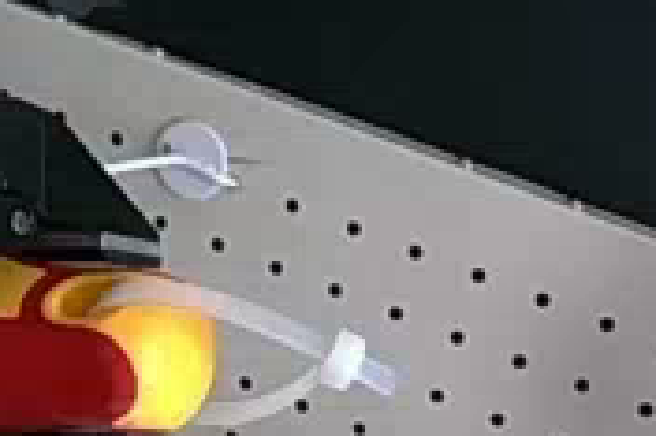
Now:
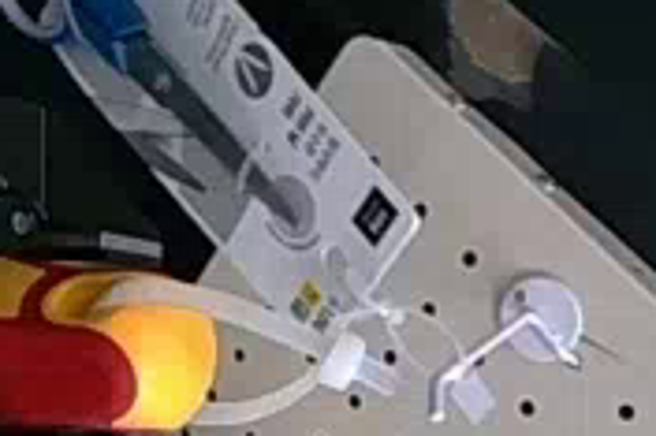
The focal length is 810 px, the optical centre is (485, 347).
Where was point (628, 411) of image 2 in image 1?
[293, 205]
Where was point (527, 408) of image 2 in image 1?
[217, 244]
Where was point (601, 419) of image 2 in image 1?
[277, 222]
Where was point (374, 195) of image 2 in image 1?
out of view
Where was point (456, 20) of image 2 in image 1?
out of view
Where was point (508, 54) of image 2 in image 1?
out of view
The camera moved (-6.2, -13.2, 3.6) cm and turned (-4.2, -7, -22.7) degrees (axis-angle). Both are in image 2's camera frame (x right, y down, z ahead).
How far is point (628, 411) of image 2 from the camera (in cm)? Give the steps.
In image 1: (293, 205)
Lens distortion: small
With the camera's turn undone = (293, 205) rotated by (4.2, 7, 22.7) degrees = (471, 103)
Shift in y = 103 - 411 = -308 px
Pixels from centre = 103 - 347 = -244 px
Depth = (focal length * move down - pixels from centre * move ahead) / shift = (810 * (-13.2) - (-244) * 3.6) / (-308) = (-10692 - (-878.4)) / (-308) = -9813.6 / (-308) = 31.9 cm
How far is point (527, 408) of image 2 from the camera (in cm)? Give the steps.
In image 1: (217, 244)
Lens distortion: small
With the camera's turn undone = (217, 244) rotated by (4.2, 7, 22.7) degrees = (388, 113)
Shift in y = 113 - 408 = -295 px
Pixels from centre = 113 - 347 = -234 px
Depth = (focal length * move down - pixels from centre * move ahead) / shift = (810 * (-13.2) - (-234) * 3.6) / (-295) = (-10692 - (-842.4)) / (-295) = -9849.6 / (-295) = 33.4 cm
